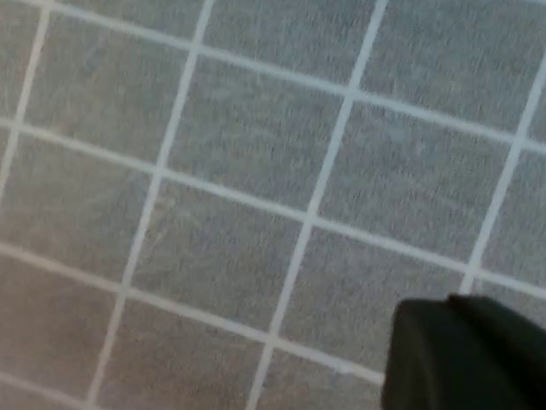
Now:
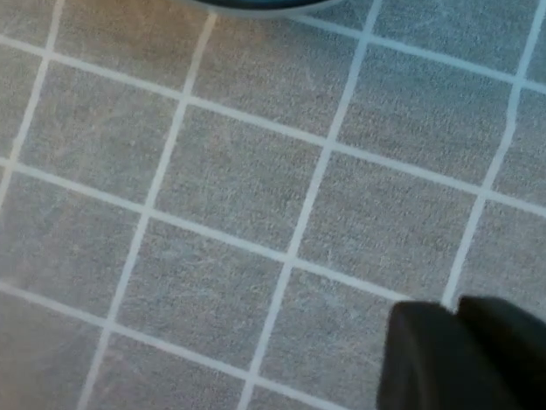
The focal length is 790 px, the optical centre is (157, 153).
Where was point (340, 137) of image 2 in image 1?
out of view
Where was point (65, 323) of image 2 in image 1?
[114, 168]
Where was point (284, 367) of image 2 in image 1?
[344, 206]
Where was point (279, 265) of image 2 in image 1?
[339, 99]
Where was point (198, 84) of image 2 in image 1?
out of view
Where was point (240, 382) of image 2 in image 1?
[298, 224]
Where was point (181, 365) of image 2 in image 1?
[237, 207]
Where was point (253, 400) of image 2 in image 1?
[312, 242]
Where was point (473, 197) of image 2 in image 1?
out of view
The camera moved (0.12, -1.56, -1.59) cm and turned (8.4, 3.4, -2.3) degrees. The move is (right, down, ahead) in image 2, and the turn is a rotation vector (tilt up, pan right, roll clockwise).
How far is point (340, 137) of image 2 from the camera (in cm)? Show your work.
In image 1: out of view, so can't triangulate
Depth by eye ~ 25.3 cm
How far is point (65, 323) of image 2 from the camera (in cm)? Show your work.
In image 1: (114, 168)
Lens distortion: small
With the camera's turn undone = (114, 168) rotated by (-8.4, -3.4, 2.3) degrees = (63, 283)
Shift in y = 283 - 323 = -40 px
Pixels from centre = 283 - 153 = 130 px
Depth = (focal length * move down - pixels from centre * move ahead) / shift = (790 * (-1.56) - 130 * (-1.59)) / (-40) = (-1232.4 - (-206.7)) / (-40) = -1025.7 / (-40) = 25.6 cm
